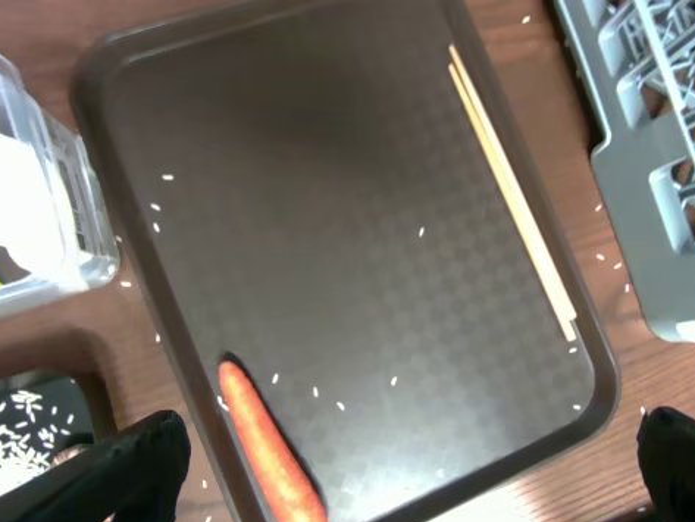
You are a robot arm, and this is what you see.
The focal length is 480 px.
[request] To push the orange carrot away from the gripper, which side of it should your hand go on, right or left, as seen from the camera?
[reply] right
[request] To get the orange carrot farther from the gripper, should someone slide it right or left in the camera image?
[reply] left
